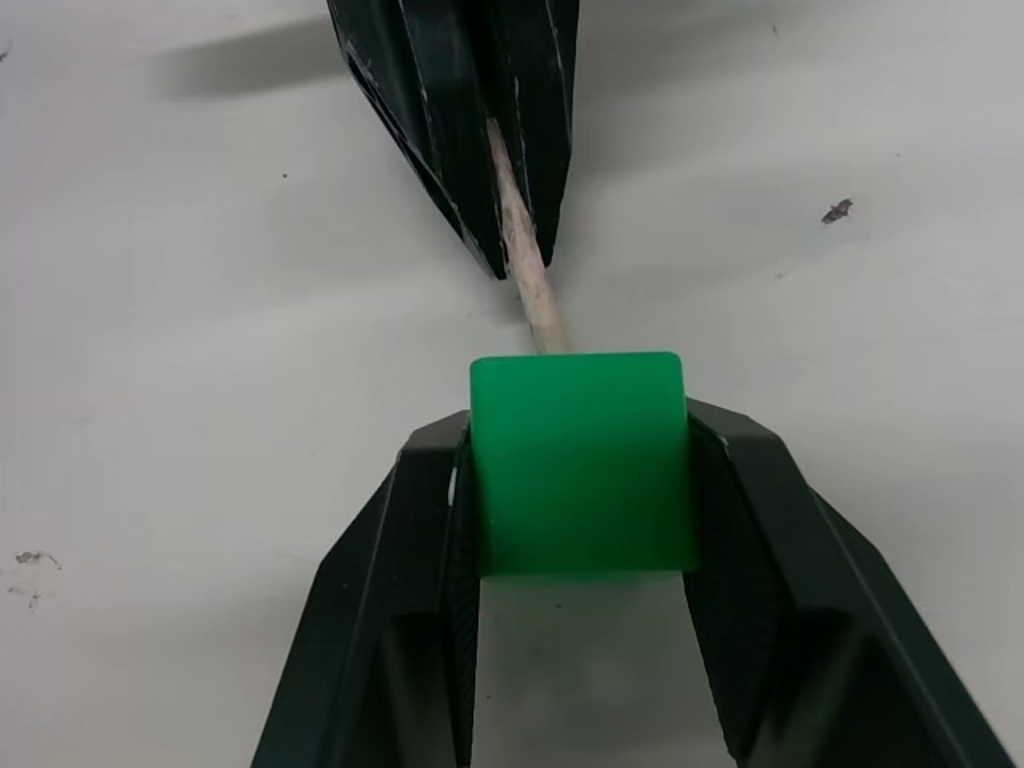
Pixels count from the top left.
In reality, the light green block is 2.6 cm wide.
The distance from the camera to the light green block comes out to 7.8 cm.
